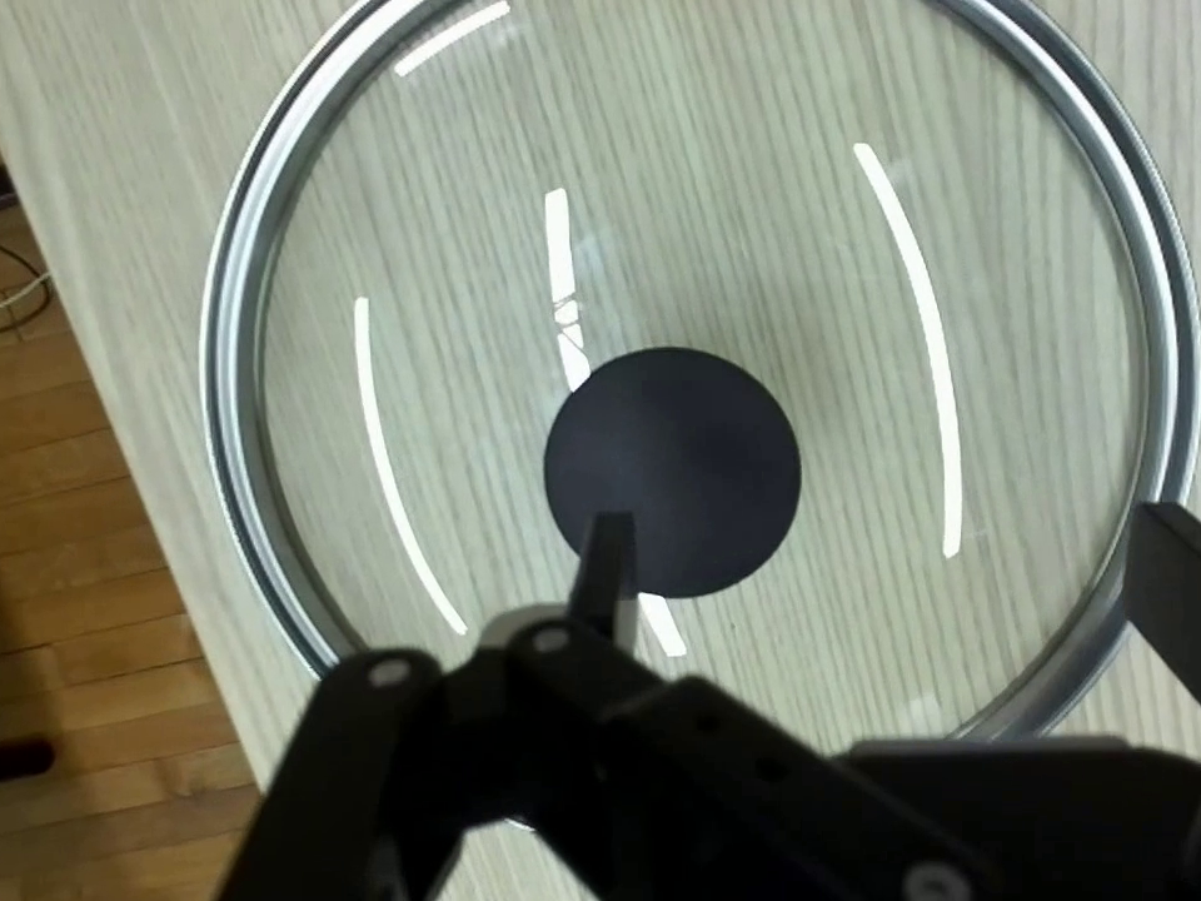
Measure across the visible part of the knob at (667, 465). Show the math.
Actual size ≈ 5.8 cm
Edges: (565, 399), (783, 540)
Size in the image = √((783 - 565)² + (540 - 399)²) = 260 px
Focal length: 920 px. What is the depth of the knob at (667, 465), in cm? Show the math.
Distance from the camera = focal length · actual size / size in the image = 920 · 5.8 / 260 = 20.5 cm
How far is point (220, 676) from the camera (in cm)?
29.5
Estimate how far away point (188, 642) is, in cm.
108.9
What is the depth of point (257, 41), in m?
0.254
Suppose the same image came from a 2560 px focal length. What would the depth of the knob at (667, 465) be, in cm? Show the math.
Distance from the camera = focal length · actual size / size in the image = 2560 · 5.8 / 260 = 57.1 cm
